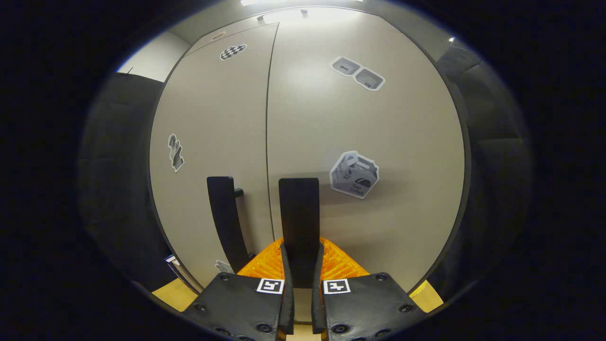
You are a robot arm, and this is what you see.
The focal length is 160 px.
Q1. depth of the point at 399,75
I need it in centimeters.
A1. 11.8 cm

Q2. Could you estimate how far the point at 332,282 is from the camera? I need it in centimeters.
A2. 6.1 cm

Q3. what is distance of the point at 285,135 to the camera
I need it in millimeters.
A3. 141 mm

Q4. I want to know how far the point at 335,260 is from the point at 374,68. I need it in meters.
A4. 0.218 m

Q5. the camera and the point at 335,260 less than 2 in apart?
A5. no

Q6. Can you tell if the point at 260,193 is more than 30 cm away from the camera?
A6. no

